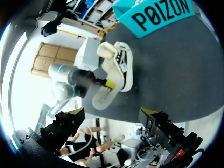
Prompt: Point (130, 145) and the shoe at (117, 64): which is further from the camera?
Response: Point (130, 145) is the more distant one.

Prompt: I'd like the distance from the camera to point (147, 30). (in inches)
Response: Estimated at 9.8 inches.

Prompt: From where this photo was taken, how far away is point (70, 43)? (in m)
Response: 1.591 metres or so.

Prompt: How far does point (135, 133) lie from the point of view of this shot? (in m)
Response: 0.857 metres.

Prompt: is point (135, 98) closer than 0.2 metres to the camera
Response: No

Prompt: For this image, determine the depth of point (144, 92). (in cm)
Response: It's 26.5 centimetres away.

